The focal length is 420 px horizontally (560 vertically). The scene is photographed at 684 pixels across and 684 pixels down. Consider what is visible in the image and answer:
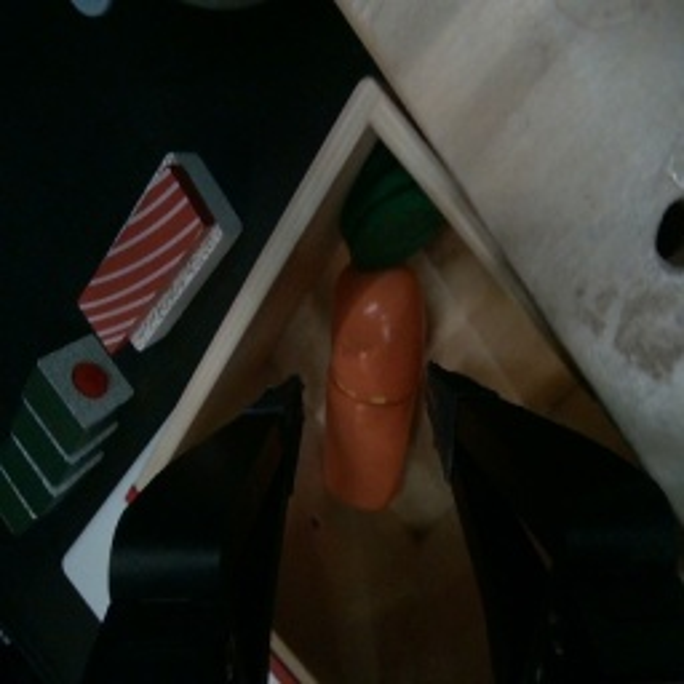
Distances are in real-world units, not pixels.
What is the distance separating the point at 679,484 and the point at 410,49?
0.260ft

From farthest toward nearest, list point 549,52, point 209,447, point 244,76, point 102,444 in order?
point 102,444
point 244,76
point 209,447
point 549,52

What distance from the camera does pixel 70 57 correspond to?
217 mm

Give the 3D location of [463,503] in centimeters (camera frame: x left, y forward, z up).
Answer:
(-3.5, 11.8, -3.4)

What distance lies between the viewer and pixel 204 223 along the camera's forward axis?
0.589 feet

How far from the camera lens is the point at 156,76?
205mm

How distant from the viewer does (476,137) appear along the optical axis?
0.07 meters

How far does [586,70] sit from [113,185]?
22.7 cm

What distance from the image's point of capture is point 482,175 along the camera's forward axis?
0.250 feet

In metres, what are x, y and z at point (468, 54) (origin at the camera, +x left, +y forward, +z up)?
(-0.022, 0.073, 0.038)

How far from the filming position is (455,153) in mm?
77

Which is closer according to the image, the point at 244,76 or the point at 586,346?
the point at 586,346

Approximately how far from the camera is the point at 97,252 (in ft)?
0.77

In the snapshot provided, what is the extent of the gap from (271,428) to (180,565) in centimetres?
3.8

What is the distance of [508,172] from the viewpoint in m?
0.07

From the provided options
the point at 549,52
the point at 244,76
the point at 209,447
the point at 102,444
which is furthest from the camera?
the point at 102,444

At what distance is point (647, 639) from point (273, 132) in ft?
0.61

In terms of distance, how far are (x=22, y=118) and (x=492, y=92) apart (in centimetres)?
26.8

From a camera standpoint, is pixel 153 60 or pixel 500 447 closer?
pixel 500 447

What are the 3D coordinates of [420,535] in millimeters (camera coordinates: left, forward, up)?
(-39, 203, -70)

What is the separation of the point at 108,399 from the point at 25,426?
44 mm

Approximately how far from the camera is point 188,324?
22.8 cm
